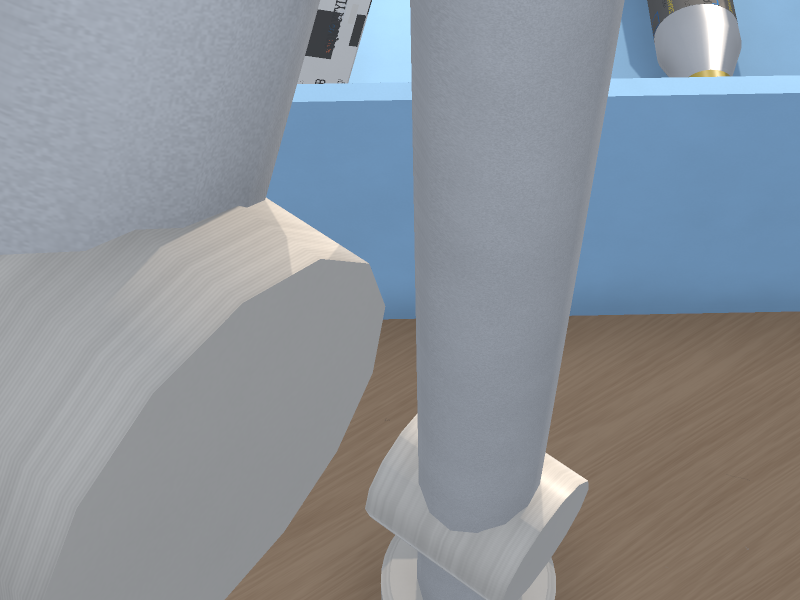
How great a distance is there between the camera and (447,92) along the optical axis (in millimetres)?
279

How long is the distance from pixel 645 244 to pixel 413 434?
198mm

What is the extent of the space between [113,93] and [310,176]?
0.457 meters

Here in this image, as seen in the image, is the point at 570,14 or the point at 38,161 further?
the point at 570,14

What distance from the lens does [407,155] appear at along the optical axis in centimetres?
57.3

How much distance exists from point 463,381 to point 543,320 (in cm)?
3.7

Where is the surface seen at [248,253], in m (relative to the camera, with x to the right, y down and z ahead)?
(-0.016, -0.005, 0.139)

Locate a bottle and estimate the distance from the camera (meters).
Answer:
[695, 37], 0.729 meters

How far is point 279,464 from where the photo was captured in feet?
0.539

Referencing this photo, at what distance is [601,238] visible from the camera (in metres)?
0.628

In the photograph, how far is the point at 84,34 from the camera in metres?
0.125

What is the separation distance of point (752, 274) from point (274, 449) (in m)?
0.533

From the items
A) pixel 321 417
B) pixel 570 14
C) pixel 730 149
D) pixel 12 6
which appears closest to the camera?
pixel 12 6

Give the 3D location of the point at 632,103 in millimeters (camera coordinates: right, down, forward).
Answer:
(96, -81, 547)

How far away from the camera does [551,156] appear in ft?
0.953

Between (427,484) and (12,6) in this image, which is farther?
(427,484)

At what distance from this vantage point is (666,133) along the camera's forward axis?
56.4 cm

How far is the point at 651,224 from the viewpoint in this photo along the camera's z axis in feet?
2.033
